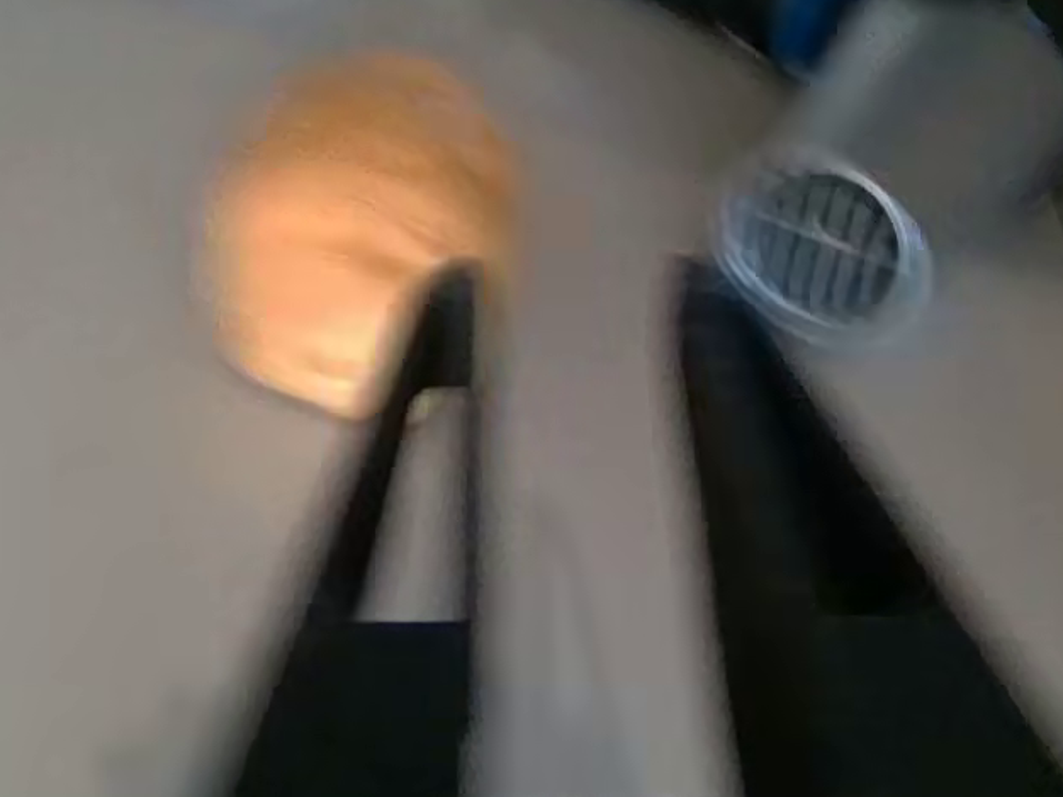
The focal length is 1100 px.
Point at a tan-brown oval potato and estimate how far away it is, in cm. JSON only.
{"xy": [367, 187], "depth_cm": 20.3}
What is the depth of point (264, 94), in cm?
31.2
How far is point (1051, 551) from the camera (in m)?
0.255
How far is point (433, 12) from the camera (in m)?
0.368
